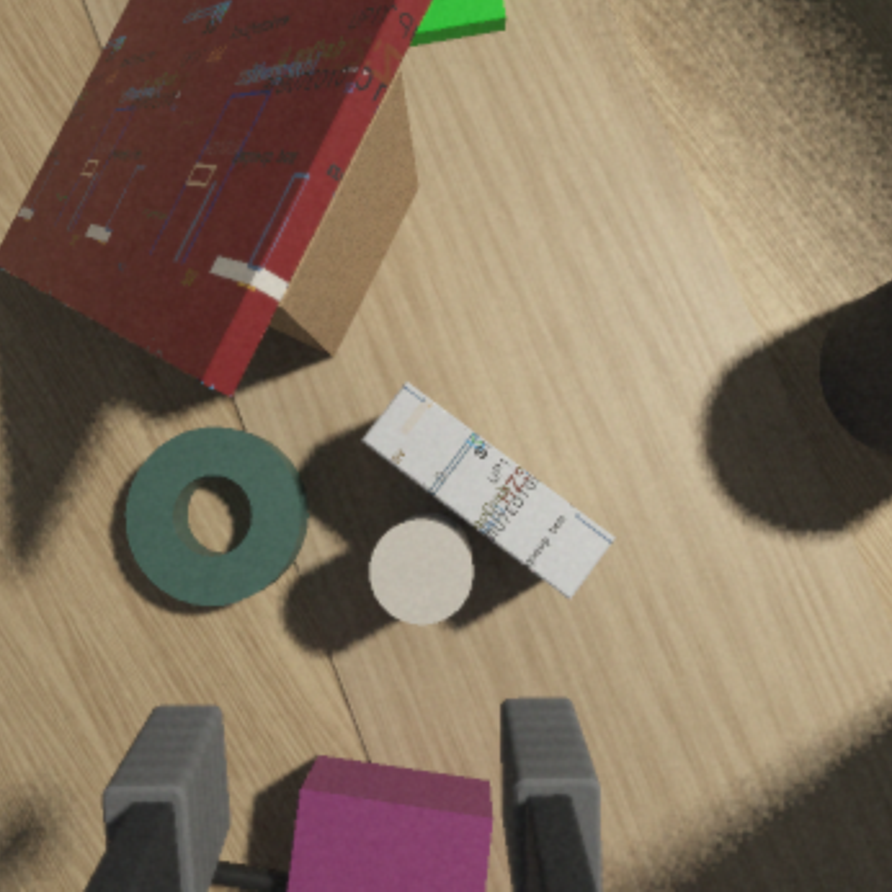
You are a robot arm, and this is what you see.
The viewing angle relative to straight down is 3°.
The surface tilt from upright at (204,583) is 90°.
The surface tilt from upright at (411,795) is 2°.
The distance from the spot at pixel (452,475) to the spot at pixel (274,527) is 3 inches.
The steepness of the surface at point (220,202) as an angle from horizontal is 47°.
